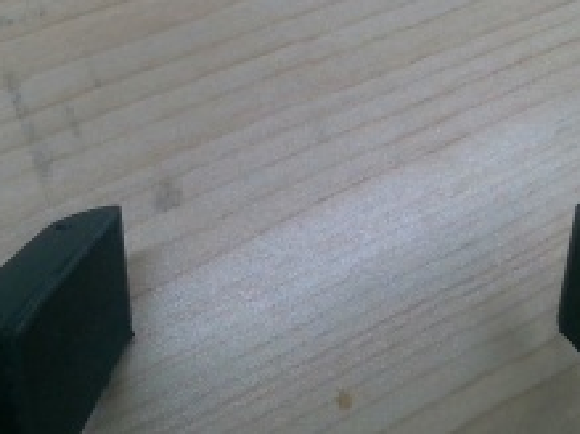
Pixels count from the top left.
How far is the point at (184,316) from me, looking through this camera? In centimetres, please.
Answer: 11.1 cm.
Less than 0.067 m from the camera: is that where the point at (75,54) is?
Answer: Nope.
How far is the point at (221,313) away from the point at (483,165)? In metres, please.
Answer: 0.067 m.
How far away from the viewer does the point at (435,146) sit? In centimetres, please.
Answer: 13.0 cm.
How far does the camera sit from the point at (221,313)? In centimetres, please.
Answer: 11.2 cm.
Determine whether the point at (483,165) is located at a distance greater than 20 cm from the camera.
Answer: Nope.
